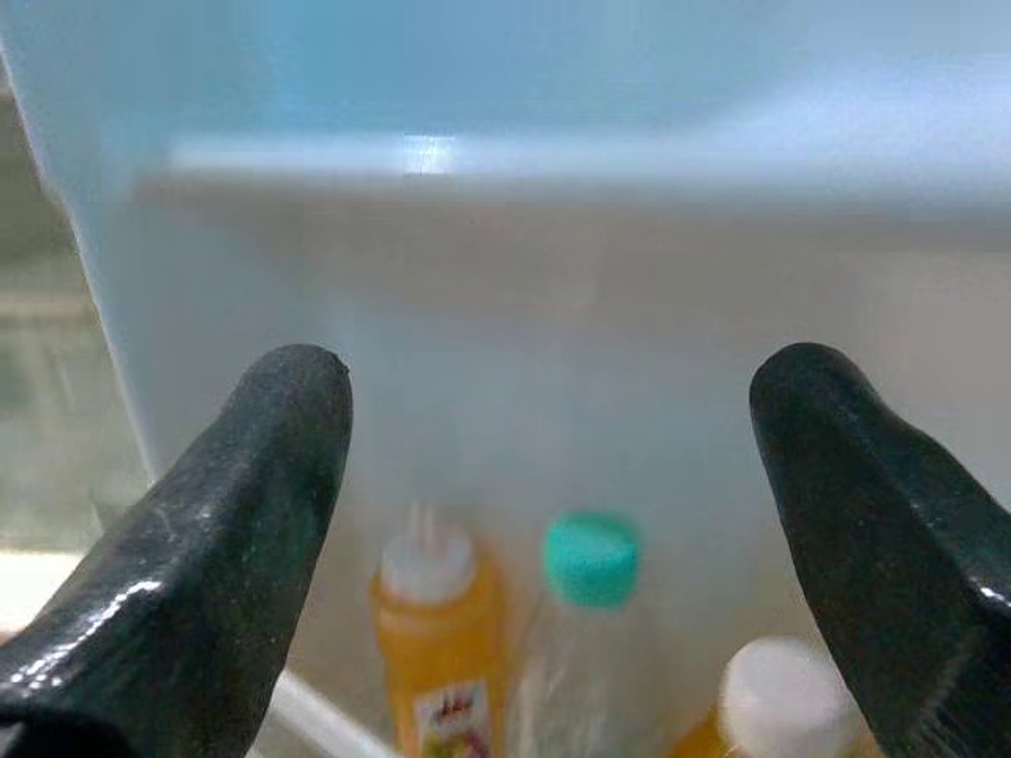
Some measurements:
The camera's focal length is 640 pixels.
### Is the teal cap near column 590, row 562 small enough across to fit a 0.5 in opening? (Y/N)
N.

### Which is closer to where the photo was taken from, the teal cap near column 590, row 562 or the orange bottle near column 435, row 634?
The teal cap.

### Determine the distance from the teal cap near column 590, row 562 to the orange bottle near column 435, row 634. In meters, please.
~0.093 m.

